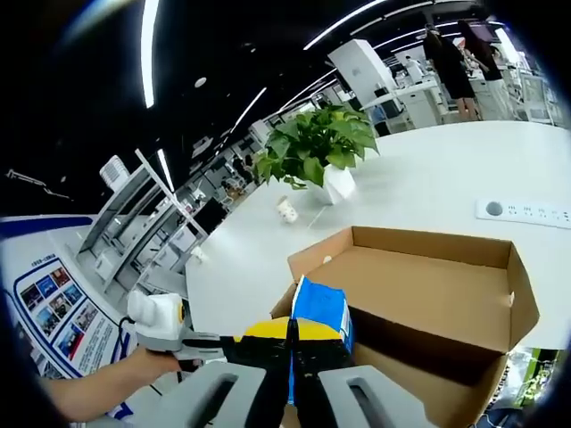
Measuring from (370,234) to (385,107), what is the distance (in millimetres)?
4112

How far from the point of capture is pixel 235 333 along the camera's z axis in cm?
39.2

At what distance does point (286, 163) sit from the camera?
0.519 metres

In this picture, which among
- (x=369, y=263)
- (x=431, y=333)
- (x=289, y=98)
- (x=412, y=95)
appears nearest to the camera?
(x=431, y=333)

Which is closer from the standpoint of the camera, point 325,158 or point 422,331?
point 422,331

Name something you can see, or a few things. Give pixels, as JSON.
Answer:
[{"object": "blue wipes pack", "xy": [319, 308]}]

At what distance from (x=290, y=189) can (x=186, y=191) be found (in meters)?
5.587

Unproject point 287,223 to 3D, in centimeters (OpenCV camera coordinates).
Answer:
(-1.9, -2.3, 69.8)

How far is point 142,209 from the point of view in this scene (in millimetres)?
2635

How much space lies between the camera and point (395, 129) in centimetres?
296.3

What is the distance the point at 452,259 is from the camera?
20.3cm

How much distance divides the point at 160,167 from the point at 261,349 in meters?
5.042

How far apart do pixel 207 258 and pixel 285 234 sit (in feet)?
2.052

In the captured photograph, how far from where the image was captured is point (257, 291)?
0.483 meters

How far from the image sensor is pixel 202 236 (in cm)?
196.7

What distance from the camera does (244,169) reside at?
582.5 cm

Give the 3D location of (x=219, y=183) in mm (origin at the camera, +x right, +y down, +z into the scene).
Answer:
(-2369, -1510, 5677)

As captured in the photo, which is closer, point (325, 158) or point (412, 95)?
point (325, 158)
